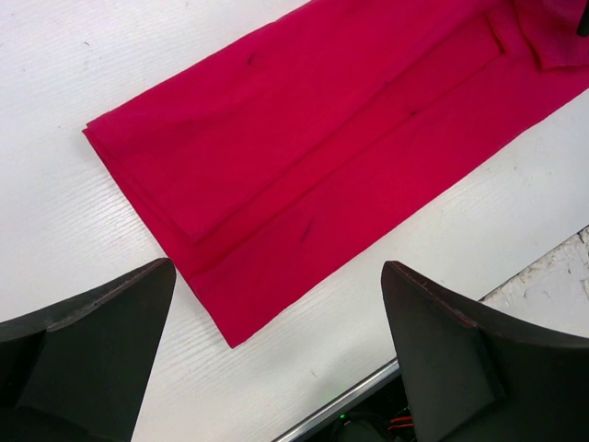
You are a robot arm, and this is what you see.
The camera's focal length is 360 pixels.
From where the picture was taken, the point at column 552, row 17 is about 38.9 cm away.
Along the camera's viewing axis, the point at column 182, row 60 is 31.5 cm out.
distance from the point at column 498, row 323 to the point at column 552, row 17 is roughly 46.3 cm
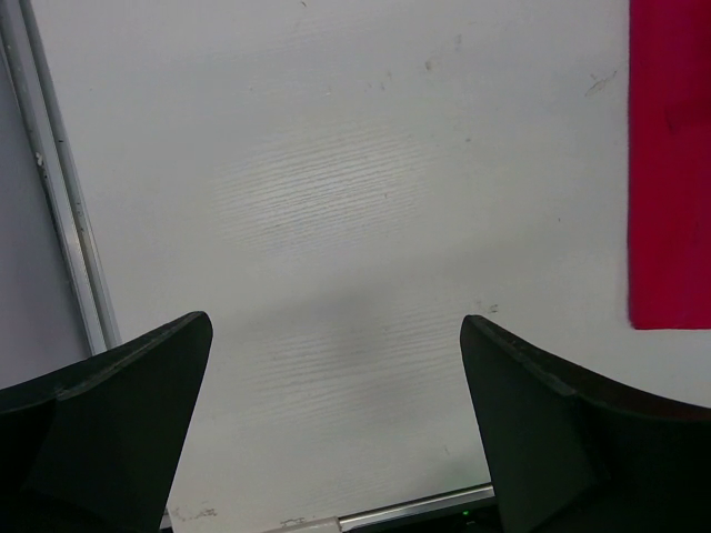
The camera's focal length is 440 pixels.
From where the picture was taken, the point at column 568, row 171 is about 32.8 cm away.
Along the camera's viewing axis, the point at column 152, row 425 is 10.8 cm out.
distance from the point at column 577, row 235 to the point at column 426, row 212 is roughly 11.8 cm
